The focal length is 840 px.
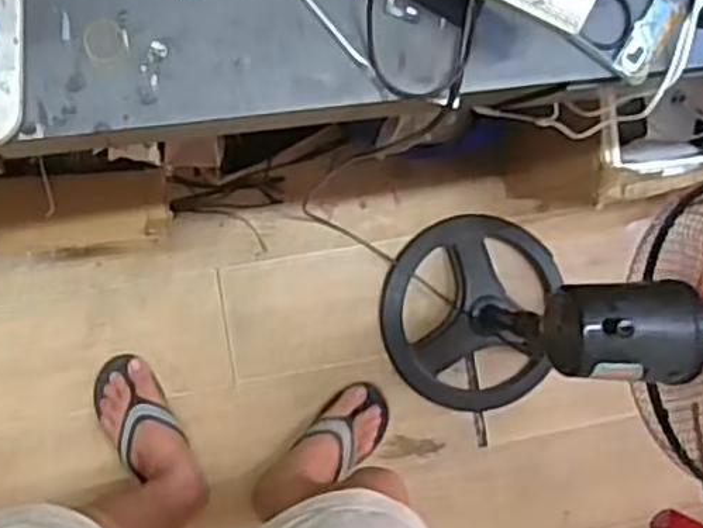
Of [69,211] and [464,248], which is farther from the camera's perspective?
[464,248]

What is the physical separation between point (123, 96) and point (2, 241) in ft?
1.848

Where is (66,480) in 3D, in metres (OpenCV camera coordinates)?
(-0.443, 0.337, 1.291)

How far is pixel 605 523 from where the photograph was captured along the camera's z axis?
1506 millimetres

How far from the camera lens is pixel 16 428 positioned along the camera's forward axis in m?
1.279

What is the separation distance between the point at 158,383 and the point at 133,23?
2.785ft

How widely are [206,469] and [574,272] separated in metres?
0.721

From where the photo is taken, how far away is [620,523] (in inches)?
59.46

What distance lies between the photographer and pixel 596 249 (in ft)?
4.887

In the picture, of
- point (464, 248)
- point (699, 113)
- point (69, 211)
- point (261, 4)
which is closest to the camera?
point (261, 4)

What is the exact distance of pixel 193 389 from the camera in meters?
1.340

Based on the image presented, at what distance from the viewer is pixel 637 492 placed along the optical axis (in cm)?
151.3

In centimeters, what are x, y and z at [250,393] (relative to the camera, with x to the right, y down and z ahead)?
(-16.6, 21.0, 136.5)

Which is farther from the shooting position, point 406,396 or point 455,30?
point 406,396

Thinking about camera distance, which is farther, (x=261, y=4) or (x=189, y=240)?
(x=189, y=240)

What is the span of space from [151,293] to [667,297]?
76.6 cm

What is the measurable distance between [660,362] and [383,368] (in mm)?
565

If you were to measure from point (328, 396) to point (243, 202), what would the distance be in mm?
349

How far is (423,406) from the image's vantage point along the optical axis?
1.435m

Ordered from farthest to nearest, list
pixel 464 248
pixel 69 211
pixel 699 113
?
pixel 464 248
pixel 699 113
pixel 69 211

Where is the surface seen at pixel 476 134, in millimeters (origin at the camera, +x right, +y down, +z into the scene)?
(174, -183, 1191)

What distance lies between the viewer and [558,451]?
4.890ft

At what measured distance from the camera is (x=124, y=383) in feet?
4.200
